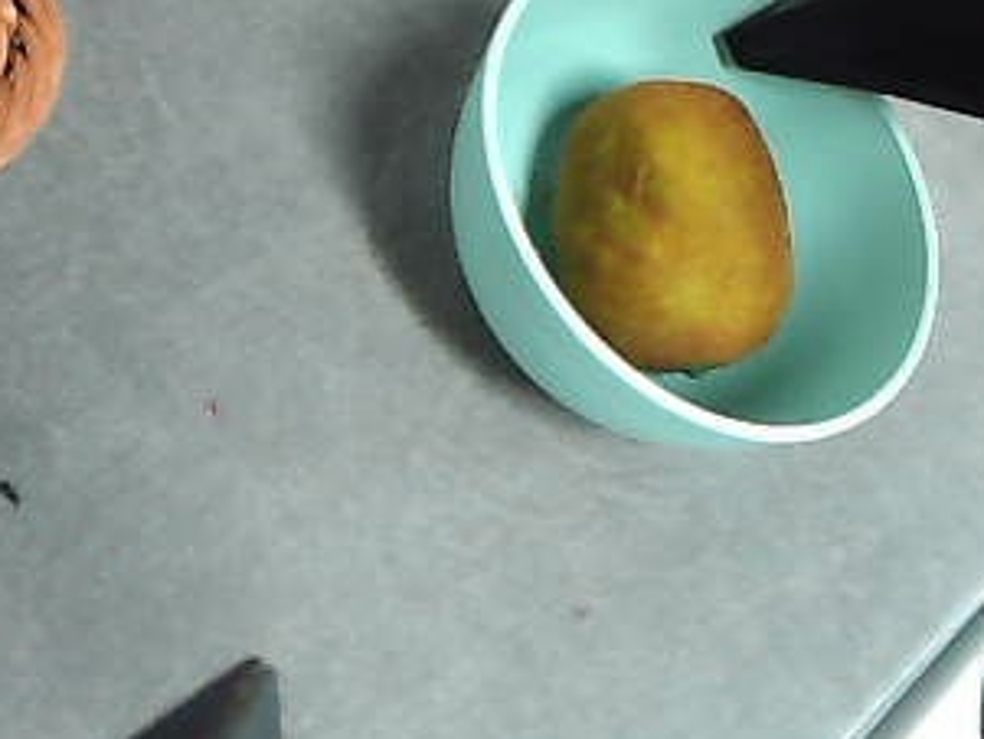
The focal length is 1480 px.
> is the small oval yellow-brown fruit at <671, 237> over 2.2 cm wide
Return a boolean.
true
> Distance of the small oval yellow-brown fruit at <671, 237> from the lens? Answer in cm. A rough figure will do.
about 33 cm
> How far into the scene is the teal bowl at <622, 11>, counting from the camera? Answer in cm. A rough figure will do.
about 35 cm
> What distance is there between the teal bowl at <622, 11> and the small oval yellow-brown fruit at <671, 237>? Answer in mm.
about 63 mm
